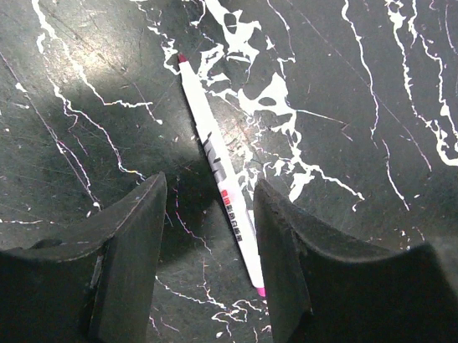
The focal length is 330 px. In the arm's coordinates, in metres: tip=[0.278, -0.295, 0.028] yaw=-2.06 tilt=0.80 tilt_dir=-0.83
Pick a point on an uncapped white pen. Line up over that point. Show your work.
Uncapped white pen: at (219, 171)
Spot straight below the gripper: (198, 178)
Gap right in the image ≈ 0.009 m
Gap up in the image ≈ 0.005 m
Image right, in the arm's axes = (cos(yaw), sin(yaw)) = (cos(-2.06), sin(-2.06)) = (-0.470, -0.883)
Image up, in the arm's axes = (-sin(yaw), cos(yaw)) = (0.883, -0.470)
Move = gap right * image right + gap up * image up = 0.009 * (-0.470, -0.883) + 0.005 * (0.883, -0.470) = (0.000, -0.010) m
Target = tip + move = (0.278, -0.295) + (0.000, -0.010) = (0.278, -0.305) m
Distance to move = sqrt(0.000^2 + (-0.010)^2) = 0.010 m
Lined up before moving (within 0.02 m)? 0.010 < 0.02, so yes
